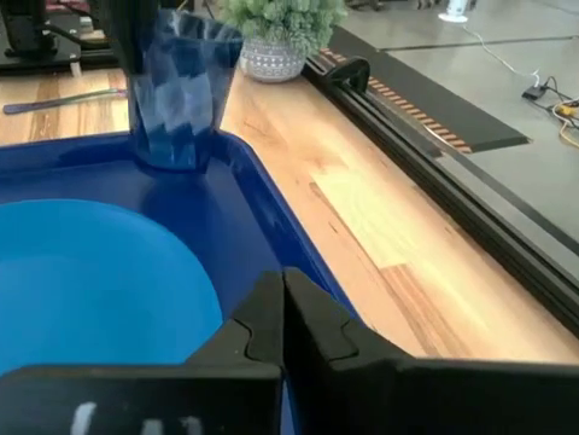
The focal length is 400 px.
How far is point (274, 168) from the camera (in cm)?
37.8
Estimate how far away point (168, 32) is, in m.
0.271
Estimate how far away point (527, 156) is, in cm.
194.8
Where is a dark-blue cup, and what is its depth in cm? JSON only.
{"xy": [189, 46], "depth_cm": 25.6}
